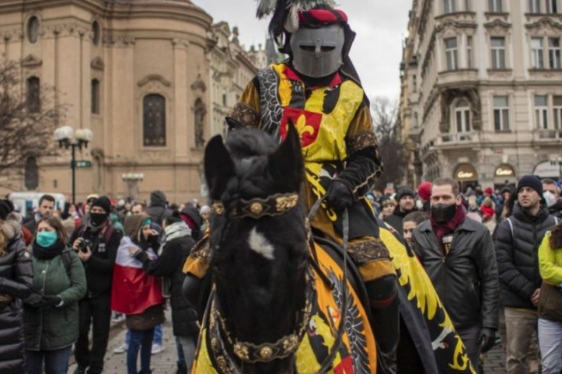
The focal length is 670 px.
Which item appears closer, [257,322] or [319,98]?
[257,322]

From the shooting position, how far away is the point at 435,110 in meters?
47.0

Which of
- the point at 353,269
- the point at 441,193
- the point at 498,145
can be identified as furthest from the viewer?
the point at 498,145

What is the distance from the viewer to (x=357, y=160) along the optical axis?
3.92 meters

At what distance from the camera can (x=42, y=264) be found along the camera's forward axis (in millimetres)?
7394

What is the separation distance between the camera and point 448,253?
6.85 m

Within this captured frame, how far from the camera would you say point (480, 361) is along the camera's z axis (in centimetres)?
971

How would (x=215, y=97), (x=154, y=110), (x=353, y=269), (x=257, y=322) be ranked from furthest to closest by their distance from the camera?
1. (x=215, y=97)
2. (x=154, y=110)
3. (x=353, y=269)
4. (x=257, y=322)

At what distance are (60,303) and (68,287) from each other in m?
0.37

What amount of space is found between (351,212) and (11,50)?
48.6 meters

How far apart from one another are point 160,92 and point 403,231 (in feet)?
148

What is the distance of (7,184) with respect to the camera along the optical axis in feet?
141

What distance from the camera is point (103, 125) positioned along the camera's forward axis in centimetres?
5063

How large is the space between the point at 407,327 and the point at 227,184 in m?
2.12

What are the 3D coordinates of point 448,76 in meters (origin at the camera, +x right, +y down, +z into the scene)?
(10.37, -6.83, 41.72)

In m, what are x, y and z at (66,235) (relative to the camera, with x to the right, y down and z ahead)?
(-2.55, 0.58, 7.87)

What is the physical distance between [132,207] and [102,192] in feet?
126

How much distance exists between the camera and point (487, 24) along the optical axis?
137 feet

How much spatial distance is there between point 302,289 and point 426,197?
9206 millimetres

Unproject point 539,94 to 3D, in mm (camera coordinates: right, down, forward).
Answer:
(16057, -5775, 42316)

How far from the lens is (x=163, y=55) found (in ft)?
172

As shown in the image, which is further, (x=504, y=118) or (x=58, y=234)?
(x=504, y=118)

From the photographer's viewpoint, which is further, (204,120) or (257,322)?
(204,120)
